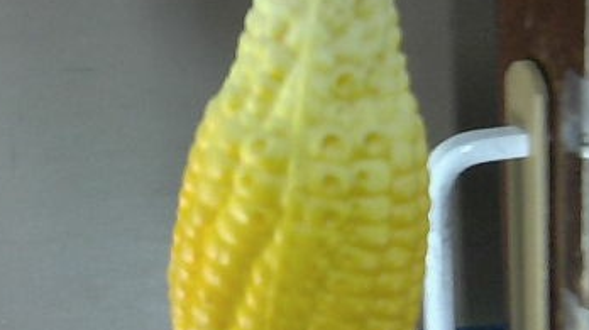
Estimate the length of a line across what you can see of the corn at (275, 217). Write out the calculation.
Physical span ~ 4.0 cm
Edge pixels: (179, 208), (425, 232)
Apparent span = sqrt((425 - 179)**2 + (232 - 208)**2) = 247 px
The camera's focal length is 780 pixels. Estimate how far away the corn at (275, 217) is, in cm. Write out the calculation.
Distance from the camera = focal length * physical span / apparent span = 780 * 4.0 / 247 = 12.6 cm
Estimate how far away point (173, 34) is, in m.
0.38
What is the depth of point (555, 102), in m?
0.23
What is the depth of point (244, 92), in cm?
12.4
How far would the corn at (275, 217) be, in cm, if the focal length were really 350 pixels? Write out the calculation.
Distance from the camera = focal length * physical span / apparent span = 350 * 4.0 / 247 = 5.7 cm
